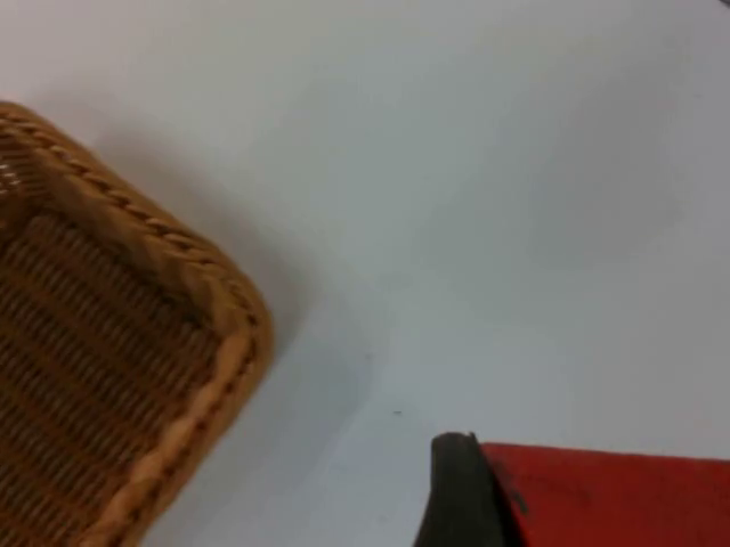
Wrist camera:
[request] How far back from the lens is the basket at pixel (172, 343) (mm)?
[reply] ~364 mm
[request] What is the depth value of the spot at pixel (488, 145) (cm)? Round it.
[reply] ~37 cm
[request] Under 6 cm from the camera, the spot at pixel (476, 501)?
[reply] no
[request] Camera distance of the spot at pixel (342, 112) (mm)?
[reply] ~381 mm
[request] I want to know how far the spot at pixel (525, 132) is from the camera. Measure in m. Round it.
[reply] ~0.37 m
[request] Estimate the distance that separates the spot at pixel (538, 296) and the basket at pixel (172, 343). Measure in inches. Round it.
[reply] ~8 in
